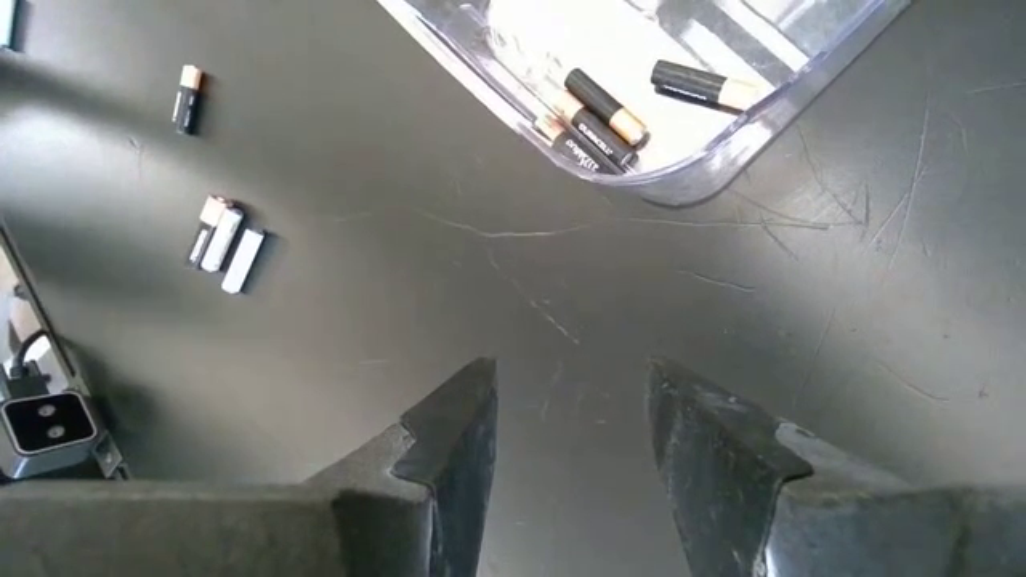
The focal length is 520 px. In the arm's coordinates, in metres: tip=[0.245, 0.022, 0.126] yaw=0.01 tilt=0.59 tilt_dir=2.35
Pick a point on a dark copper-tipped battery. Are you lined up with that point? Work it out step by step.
Dark copper-tipped battery: at (685, 82)
Where the gripper would land: (664, 348)
Error right in the image ≈ 0.011 m
Error up in the image ≈ 0.113 m
Image right, in the arm's axes = (cos(yaw), sin(yaw)) = (cos(0.01), sin(0.01)) = (1.000, 0.010)
Image up, in the arm's axes = (-sin(yaw), cos(yaw)) = (-0.010, 1.000)
Move = error right * image right + error up * image up = 0.011 * (1.000, 0.010) + 0.113 * (-0.010, 1.000) = (0.010, 0.113) m
New position = tip + move = (0.245, 0.022) + (0.010, 0.113) = (0.255, 0.135) m
Length of the move = sqrt(0.010^2 + 0.113^2) = 0.113 m
Lined up (within 0.02 m)? 0.113 >= 0.02, so no
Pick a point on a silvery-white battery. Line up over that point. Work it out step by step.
Silvery-white battery: at (250, 241)
Where the gripper would land: (664, 348)
Error right in the image ≈ -0.240 m
Error up in the image ≈ 0.058 m
Image right, in the arm's axes = (cos(yaw), sin(yaw)) = (cos(0.01), sin(0.01)) = (1.000, 0.010)
Image up, in the arm's axes = (-sin(yaw), cos(yaw)) = (-0.010, 1.000)
Move = error right * image right + error up * image up = -0.240 * (1.000, 0.010) + 0.058 * (-0.010, 1.000) = (-0.241, 0.056) m
New position = tip + move = (0.245, 0.022) + (-0.241, 0.056) = (0.004, 0.078) m
Length of the move = sqrt((-0.241)^2 + 0.056^2) = 0.247 m
Already lined up (within 0.02 m)? 0.247 >= 0.02, so no
